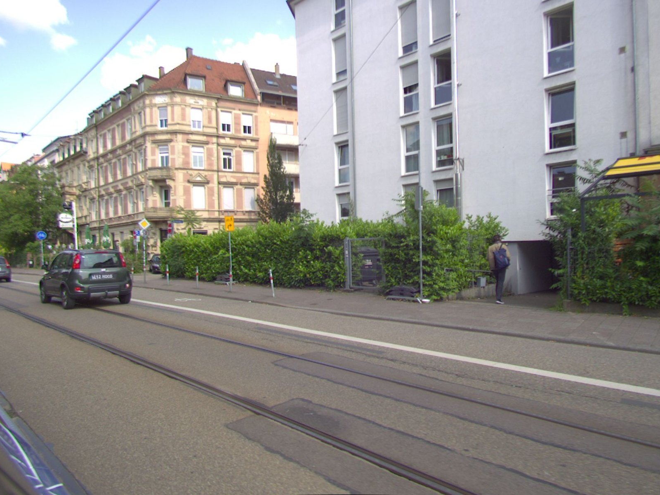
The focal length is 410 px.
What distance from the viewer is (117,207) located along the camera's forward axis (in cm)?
4381

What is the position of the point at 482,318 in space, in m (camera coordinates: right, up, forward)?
(3.32, -1.50, 8.82)

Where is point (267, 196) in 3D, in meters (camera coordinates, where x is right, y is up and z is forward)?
(-5.40, 4.30, 36.26)

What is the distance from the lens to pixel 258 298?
13.7 metres

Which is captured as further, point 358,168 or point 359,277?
point 358,168

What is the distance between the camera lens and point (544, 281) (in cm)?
1781

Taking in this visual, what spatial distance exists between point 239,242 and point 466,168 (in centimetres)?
998

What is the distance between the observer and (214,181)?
3904 centimetres

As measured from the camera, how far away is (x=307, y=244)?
14885 mm

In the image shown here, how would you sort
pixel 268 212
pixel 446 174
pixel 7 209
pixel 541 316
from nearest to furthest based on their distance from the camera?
pixel 541 316 → pixel 446 174 → pixel 268 212 → pixel 7 209

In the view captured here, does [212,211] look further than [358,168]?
Yes

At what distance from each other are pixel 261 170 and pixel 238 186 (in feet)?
9.27

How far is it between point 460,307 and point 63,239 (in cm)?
6073

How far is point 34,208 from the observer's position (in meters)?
46.6

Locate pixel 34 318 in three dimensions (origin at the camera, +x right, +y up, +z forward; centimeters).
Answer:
(-712, -166, 1025)

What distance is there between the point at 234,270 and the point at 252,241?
2.03 meters

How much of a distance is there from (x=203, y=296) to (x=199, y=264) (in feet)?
18.2

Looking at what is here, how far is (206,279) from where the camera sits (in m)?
19.6

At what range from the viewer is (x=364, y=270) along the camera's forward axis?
523 inches

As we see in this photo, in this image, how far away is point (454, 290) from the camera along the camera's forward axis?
11.7 meters

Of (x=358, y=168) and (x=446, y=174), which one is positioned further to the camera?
(x=358, y=168)

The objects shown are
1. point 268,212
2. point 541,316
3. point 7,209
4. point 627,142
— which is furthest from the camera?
point 7,209

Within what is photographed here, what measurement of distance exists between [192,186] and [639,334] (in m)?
36.8
